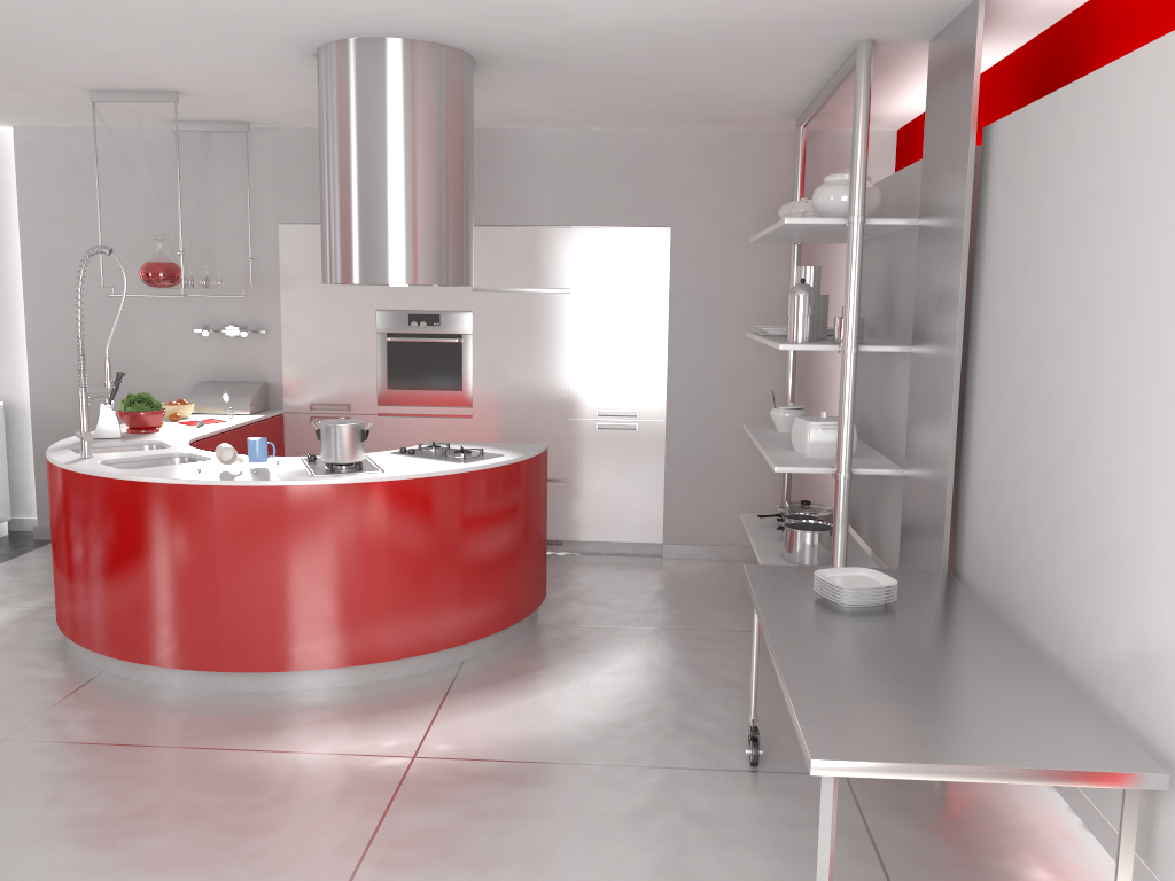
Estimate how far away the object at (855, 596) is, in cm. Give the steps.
Opposite edges: (814, 590), (897, 591)
True span ~ 26.1 cm
Apparent span = sqrt((897 - 814)**2 + (591 - 590)**2) = 83 px
Focal length ~ 1020 px
Depth = focal length * true span / apparent span = 1020 * 26.1 / 83 = 320.7 cm
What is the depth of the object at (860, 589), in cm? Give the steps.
Opposite edges: (814, 585), (897, 589)
True span ~ 26.4 cm
Apparent span = sqrt((897 - 814)**2 + (589 - 585)**2) = 83 px
Depth = focal length * true span / apparent span = 1020 * 26.4 / 83 = 324.4 cm
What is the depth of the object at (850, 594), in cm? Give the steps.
Opposite edges: (814, 590), (897, 591)
True span ~ 26.2 cm
Apparent span = sqrt((897 - 814)**2 + (591 - 590)**2) = 83 px
Depth = focal length * true span / apparent span = 1020 * 26.2 / 83 = 322.0 cm
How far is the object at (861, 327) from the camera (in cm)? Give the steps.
Opposite edges: (841, 307), (841, 342)
True span ~ 14.9 cm
Apparent span = 342 - 307 = 35 px
Depth = focal length * true span / apparent span = 1020 * 14.9 / 35 = 434.2 cm
